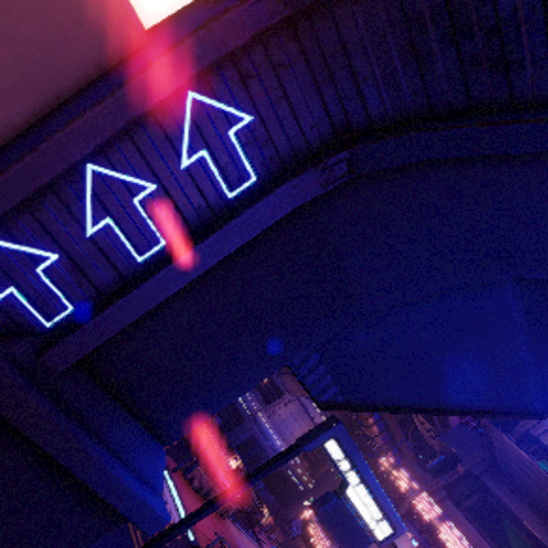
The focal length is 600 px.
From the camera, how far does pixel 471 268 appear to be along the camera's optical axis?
30.0 ft

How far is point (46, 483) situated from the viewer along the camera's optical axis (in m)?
8.08

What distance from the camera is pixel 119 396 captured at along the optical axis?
8.48 meters

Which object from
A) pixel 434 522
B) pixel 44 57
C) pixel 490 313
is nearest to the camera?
pixel 44 57

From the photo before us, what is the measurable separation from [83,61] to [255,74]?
195cm

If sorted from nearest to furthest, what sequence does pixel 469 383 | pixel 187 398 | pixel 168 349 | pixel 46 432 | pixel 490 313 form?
pixel 46 432 → pixel 168 349 → pixel 187 398 → pixel 490 313 → pixel 469 383

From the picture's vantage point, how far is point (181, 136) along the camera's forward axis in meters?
7.15

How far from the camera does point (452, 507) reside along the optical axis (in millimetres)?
26545

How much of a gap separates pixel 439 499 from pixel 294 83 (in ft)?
78.9

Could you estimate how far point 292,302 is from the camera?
9.07 meters

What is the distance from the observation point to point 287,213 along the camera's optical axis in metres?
7.99

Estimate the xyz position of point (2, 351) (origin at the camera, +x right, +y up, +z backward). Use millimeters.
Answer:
(-3315, -943, -6905)

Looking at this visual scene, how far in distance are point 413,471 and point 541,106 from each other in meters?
24.8

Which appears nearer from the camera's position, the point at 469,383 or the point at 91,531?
the point at 91,531

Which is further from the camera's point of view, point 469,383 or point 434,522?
point 434,522

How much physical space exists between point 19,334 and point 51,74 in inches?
123

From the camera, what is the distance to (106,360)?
26.6 ft

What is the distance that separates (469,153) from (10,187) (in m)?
5.08

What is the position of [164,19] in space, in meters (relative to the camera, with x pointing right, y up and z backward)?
(-1.33, 2.96, -7.30)

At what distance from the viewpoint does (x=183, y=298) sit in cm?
821

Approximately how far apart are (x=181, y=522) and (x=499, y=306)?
24.9 feet

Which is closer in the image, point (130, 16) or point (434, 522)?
point (130, 16)

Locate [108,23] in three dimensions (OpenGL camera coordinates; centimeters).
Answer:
(-186, 272, -671)
